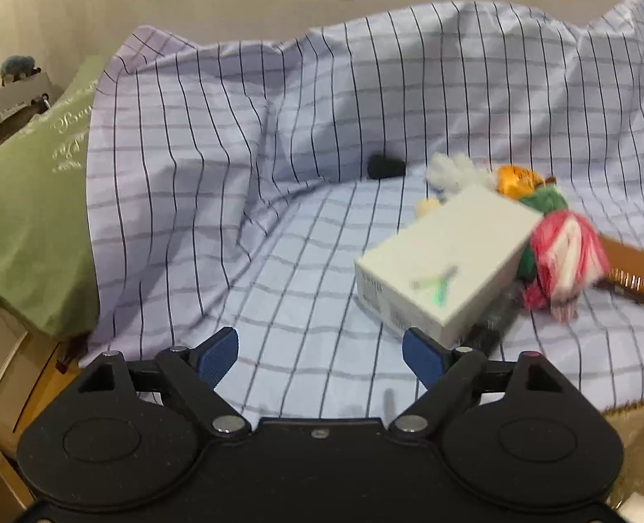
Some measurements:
**the depth at the spot at (395, 99)? No need to be exact. Reply in plain English.**
Looks like 39 centimeters.

**What is the depth value of the spot at (106, 344)? No need to be exact. Reply in plain English.**
Roughly 25 centimeters from the viewpoint.

**What's the depth to the spot at (526, 211)? No need to be exact. Reply in plain English.**
About 26 centimeters.

**Find the depth of the spot at (116, 211). No need to be exact. Reply in plain English.**
25 centimeters, roughly.

